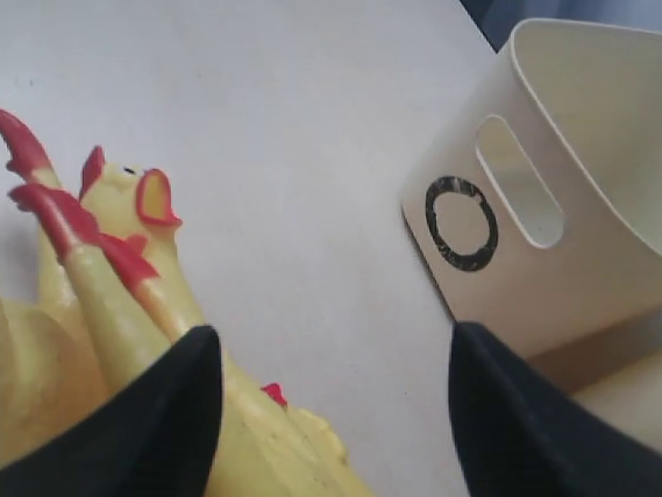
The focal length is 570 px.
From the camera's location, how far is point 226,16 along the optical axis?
46.3 cm

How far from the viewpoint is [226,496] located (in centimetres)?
14.2

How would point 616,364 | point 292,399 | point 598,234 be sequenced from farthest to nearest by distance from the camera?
point 616,364
point 292,399
point 598,234

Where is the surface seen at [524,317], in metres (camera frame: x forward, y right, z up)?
(0.336, 0.112, -0.040)

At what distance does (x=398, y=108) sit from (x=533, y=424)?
43.5 centimetres

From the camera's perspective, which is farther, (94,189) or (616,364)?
(616,364)

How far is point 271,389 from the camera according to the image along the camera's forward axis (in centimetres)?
25.2

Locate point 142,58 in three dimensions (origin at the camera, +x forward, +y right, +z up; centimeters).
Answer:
(40.0, -13.3, 13.4)

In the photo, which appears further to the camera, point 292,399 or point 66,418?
point 292,399

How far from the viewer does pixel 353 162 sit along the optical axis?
43.1 cm

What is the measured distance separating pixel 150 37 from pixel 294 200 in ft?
0.537

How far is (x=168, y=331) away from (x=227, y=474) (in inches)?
3.54

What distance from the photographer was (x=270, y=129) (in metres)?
0.416

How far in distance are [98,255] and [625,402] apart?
0.860 feet

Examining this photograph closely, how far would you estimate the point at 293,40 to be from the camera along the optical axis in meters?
0.485

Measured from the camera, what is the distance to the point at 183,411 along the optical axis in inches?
3.70

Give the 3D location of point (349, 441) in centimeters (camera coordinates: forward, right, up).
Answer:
(31.4, 1.0, -10.2)

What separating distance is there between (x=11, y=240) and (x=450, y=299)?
0.846ft

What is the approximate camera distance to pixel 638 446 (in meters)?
0.075

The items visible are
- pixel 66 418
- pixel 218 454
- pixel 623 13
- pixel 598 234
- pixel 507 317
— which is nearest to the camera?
pixel 218 454

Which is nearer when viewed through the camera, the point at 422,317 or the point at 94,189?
the point at 94,189

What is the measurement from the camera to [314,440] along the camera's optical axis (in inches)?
9.54

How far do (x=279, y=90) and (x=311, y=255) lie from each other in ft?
0.494
